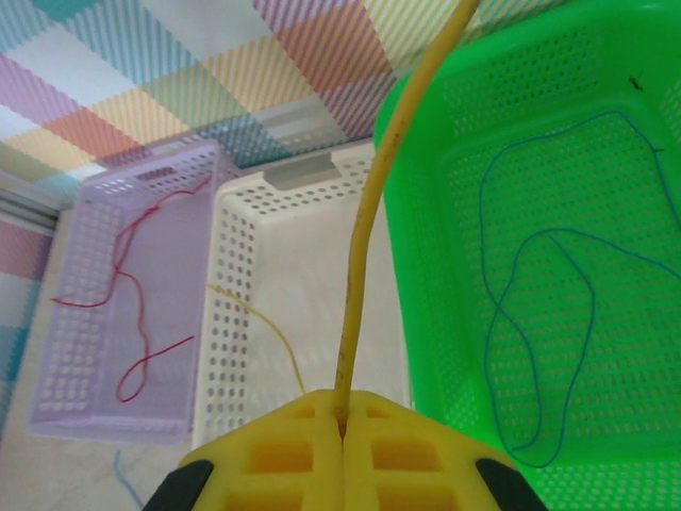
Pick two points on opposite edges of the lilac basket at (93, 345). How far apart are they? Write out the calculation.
Physical size ≈ 33.6 cm
Opposite edges: (106, 439), (160, 157)
Size in the image = sqrt((160 - 106)^2 + (439 - 157)^2) = 287 px
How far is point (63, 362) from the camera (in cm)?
53.6
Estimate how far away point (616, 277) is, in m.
0.35
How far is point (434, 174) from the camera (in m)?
0.43
